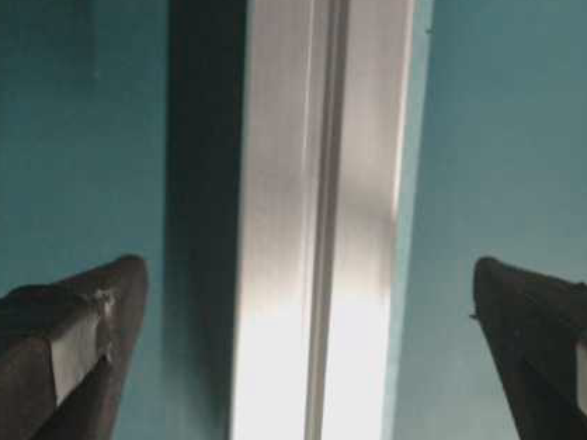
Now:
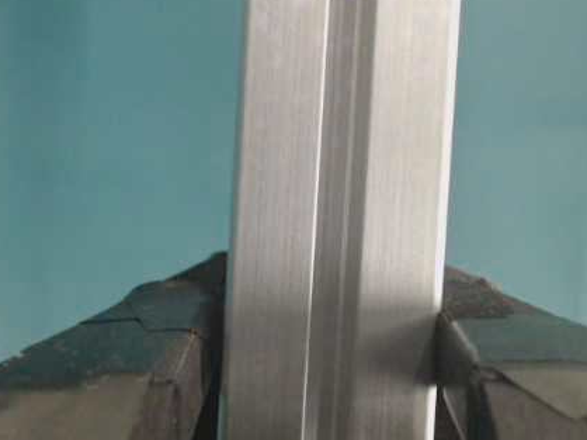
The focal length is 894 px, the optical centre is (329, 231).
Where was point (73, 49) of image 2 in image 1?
out of view
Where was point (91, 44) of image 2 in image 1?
out of view
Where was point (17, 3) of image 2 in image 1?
out of view
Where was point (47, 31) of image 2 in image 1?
out of view
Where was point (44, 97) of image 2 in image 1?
out of view
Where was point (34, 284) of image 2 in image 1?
out of view
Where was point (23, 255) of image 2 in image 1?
out of view
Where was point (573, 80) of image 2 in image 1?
out of view
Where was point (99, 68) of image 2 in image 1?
out of view
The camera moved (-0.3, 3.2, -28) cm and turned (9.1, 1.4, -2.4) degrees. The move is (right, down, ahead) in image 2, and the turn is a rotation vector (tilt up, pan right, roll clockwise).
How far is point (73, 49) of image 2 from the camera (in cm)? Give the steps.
Match in image 1: out of view, so can't triangulate
Depth ~ 46.6 cm
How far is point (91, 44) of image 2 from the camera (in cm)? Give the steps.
Match in image 1: out of view, so can't triangulate
Depth ~ 46.6 cm
